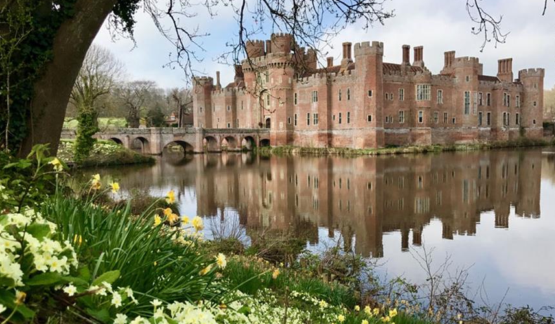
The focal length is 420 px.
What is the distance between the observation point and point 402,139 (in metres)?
42.8

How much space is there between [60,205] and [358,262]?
636 cm

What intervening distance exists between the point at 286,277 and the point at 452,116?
45.9m

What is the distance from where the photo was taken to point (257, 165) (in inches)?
1267

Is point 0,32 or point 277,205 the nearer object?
point 0,32

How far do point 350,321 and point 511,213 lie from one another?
14.0m

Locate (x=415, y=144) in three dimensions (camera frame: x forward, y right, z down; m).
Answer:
(43.25, 14.38, -1.79)

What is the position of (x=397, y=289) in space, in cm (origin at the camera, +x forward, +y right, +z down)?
(750, 217, 231)

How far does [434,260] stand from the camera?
9.79m

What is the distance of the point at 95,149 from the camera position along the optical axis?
1158 inches

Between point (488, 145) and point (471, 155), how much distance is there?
11.0 metres

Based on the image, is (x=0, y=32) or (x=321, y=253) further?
(x=321, y=253)

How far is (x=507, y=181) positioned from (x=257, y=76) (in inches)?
752

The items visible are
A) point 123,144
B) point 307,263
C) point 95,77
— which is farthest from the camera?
point 123,144

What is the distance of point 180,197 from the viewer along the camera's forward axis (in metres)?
18.0

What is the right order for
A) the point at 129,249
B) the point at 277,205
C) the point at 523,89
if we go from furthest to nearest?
1. the point at 523,89
2. the point at 277,205
3. the point at 129,249

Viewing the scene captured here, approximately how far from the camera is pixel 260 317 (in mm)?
2699

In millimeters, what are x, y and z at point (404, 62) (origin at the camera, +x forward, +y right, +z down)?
(44563, 13620, -10692)

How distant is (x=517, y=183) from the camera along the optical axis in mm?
21147

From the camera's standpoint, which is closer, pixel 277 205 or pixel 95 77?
pixel 277 205

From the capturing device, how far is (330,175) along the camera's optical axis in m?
24.9

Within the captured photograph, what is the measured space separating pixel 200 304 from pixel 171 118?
263 ft

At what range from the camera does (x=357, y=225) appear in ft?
43.4
